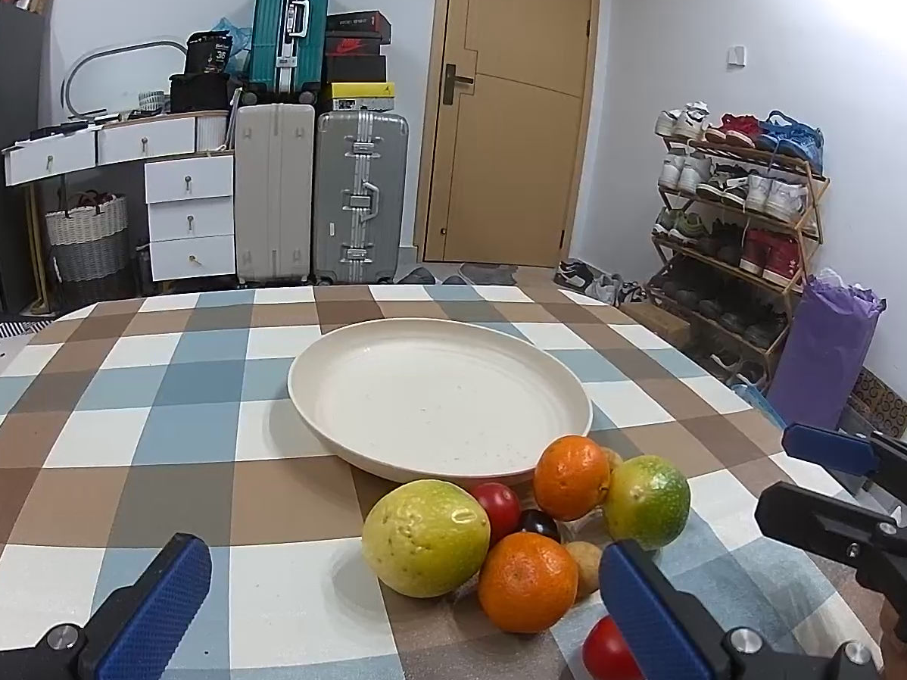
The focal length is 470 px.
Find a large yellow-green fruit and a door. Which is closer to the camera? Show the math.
Large yellow-green fruit: pixel (426, 538), depth ≈ 18.8 cm
Door: pixel (510, 95), depth ≈ 257.9 cm
Comparison: 18.8 < 257.9
Closer: large yellow-green fruit
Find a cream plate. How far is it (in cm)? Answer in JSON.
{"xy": [438, 391], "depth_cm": 37.8}
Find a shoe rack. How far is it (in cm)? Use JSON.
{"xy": [738, 208], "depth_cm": 133.1}
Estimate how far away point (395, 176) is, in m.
1.907
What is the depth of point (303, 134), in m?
1.654
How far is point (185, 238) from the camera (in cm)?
169.1
